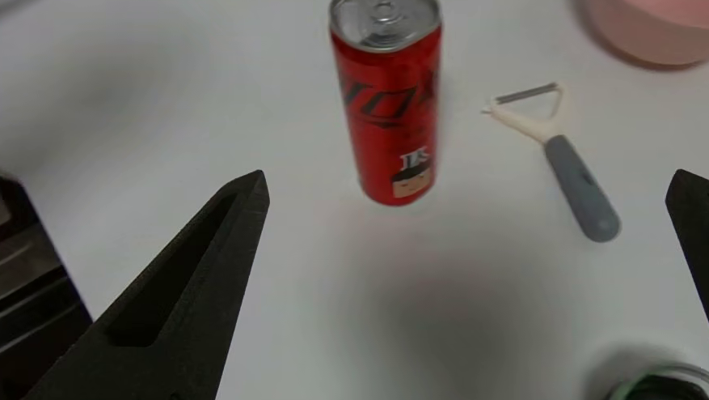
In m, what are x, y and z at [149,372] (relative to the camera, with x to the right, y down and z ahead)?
(-0.028, 0.024, 0.075)

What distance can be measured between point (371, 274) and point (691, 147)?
0.266 m

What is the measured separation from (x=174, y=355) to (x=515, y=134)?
35.8 centimetres

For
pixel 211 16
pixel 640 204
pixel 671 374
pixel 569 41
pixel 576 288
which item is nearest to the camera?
pixel 671 374

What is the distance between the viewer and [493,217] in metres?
0.362

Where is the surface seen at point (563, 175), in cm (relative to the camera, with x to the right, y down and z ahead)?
(14.9, -1.8, 36.0)

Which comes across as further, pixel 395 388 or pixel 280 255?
pixel 280 255

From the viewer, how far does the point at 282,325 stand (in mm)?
338

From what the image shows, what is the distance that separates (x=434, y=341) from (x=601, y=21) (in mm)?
291

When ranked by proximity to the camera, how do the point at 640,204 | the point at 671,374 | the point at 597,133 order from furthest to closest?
the point at 597,133, the point at 640,204, the point at 671,374

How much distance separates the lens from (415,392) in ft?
1.013

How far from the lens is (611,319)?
12.51 inches

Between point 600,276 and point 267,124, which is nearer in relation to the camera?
point 600,276

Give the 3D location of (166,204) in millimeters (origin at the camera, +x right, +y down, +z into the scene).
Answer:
(-131, 3, 389)

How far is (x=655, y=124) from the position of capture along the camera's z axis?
1.278 ft

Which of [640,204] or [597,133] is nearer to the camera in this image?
[640,204]

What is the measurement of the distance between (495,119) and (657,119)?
130 millimetres

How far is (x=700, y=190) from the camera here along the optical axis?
0.100 m

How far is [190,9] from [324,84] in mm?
154

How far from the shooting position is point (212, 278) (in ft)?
0.306

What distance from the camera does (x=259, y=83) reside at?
441 mm

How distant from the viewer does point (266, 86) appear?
438 mm

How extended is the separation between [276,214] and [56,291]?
0.257 meters
